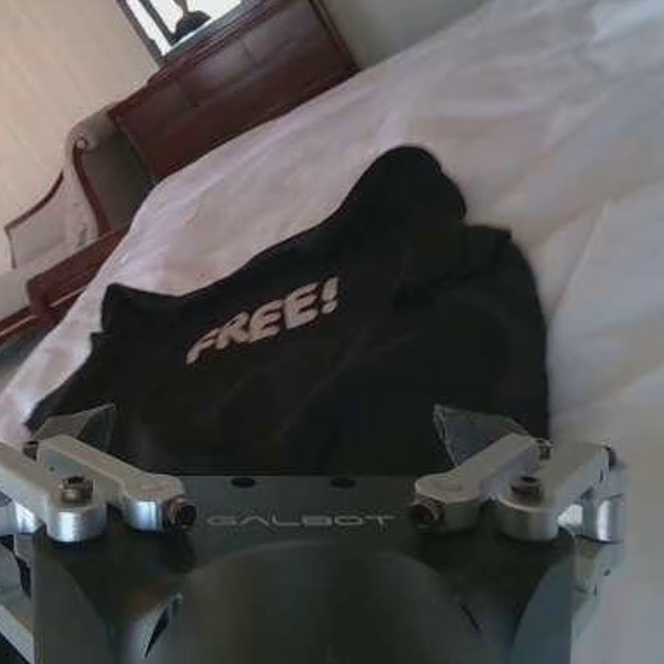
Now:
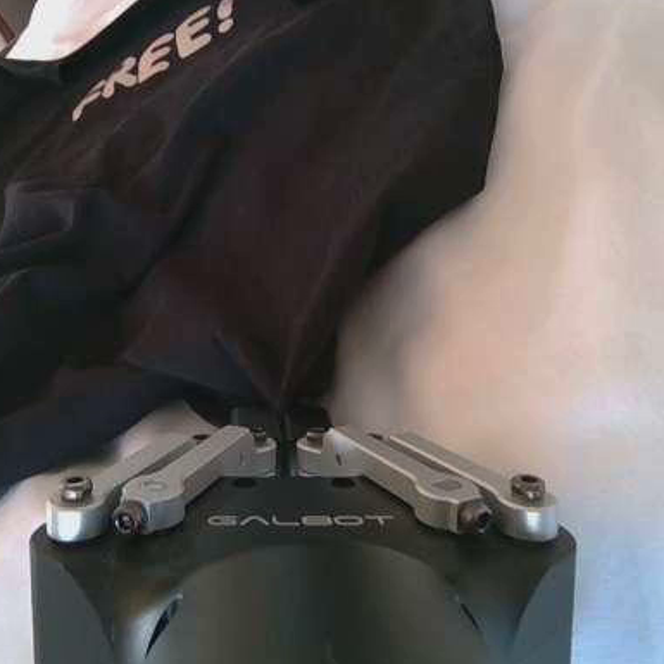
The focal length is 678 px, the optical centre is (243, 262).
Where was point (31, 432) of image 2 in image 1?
out of view
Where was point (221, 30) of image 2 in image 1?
[326, 310]
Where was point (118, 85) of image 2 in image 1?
[230, 338]
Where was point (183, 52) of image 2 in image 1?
[292, 322]
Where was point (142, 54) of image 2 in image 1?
[253, 313]
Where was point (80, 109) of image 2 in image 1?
[194, 353]
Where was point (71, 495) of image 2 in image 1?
on the gripper
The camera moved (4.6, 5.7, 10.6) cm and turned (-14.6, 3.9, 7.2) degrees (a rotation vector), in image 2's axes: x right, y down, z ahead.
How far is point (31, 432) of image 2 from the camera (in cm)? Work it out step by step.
In image 1: out of view, so can't triangulate
Estimated depth: about 25.0 cm
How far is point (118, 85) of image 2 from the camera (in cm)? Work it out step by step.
In image 1: (230, 338)
Lens distortion: small
Without the rotation = (230, 338) rotated by (14.6, -3.9, -7.2) degrees = (182, 169)
Parallax in y = 169 - 85 = 84 px
Pixels from centre = 169 - 262 = -93 px
Depth = (focal length * move down - pixels from centre * move ahead) / parallax = (678 * 5.7 - (-93) * 10.6) / 84 = (3864.6 - (-985.8)) / 84 = 4850.4 / 84 = 57.7 cm
